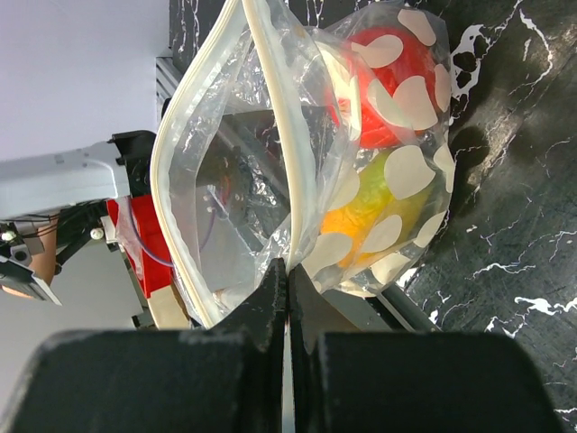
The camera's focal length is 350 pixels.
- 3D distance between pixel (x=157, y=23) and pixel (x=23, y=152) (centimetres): 35.7
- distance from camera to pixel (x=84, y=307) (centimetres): 220.4
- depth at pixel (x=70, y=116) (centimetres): 68.1
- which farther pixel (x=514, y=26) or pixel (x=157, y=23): pixel (x=157, y=23)
